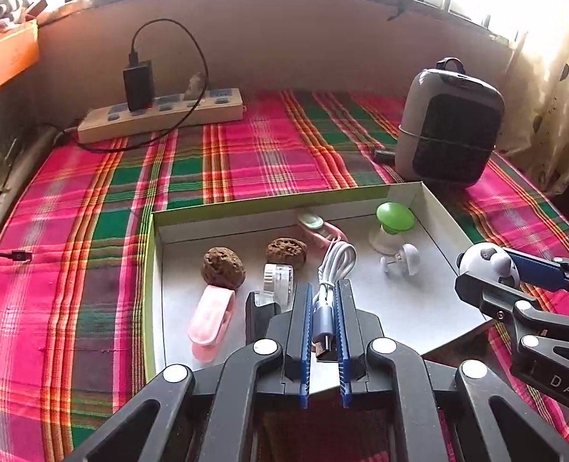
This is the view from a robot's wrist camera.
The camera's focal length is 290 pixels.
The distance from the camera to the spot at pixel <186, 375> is 3 inches.
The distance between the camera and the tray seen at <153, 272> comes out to 7 inches.
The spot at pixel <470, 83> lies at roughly 9 inches from the camera.
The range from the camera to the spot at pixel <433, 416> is 2 inches.
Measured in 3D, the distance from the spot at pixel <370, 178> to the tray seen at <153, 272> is 10 inches.
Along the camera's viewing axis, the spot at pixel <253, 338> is 6 inches out.
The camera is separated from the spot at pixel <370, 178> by 12 inches.
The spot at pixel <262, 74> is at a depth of 18 inches.
